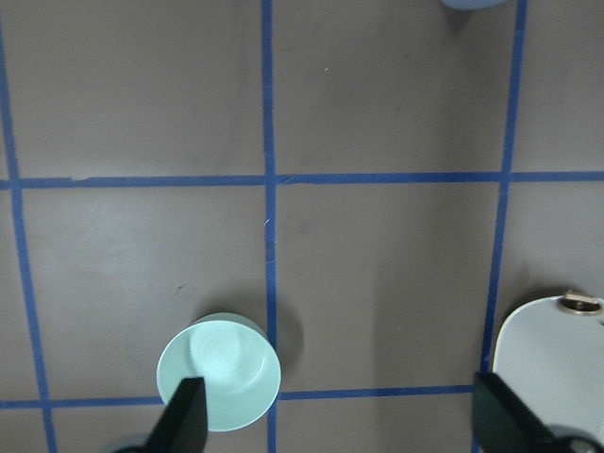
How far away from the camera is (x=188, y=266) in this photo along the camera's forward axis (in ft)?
1.46

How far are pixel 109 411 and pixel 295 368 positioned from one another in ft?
0.69

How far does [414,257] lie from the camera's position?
455mm

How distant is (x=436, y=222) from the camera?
0.45 m

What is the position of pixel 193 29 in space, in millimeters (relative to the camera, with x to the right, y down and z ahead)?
(-103, -176, 396)

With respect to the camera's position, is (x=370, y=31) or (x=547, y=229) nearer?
(x=370, y=31)

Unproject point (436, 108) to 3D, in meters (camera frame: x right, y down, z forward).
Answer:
(0.125, -0.112, 0.423)

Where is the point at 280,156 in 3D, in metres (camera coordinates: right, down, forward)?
(-0.026, -0.066, 0.425)

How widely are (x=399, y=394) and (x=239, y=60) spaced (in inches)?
15.39

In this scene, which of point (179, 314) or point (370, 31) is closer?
point (370, 31)

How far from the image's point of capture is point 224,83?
0.41 meters

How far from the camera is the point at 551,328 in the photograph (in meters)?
0.47

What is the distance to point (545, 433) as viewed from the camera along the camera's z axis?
0.364ft

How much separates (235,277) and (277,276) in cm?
4.4

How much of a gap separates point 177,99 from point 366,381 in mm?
355

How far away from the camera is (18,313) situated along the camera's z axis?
0.45 metres

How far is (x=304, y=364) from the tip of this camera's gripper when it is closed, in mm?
331

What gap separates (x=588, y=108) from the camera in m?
0.43

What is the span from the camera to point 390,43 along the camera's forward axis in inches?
16.03

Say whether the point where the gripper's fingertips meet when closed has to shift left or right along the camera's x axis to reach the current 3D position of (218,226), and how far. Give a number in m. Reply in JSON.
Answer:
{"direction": "left", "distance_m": 0.100}

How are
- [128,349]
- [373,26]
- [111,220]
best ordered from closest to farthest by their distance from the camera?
[373,26]
[111,220]
[128,349]

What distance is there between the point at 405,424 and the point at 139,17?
504 mm

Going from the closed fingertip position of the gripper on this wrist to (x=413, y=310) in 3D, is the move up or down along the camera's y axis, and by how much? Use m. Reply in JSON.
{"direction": "down", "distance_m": 0.034}

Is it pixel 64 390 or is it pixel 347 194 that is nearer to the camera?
pixel 347 194

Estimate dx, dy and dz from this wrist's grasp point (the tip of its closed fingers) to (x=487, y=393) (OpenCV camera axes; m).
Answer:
(0.044, -0.008, -0.026)

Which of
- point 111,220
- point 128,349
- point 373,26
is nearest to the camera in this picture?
point 373,26

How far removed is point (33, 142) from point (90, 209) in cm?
8.0
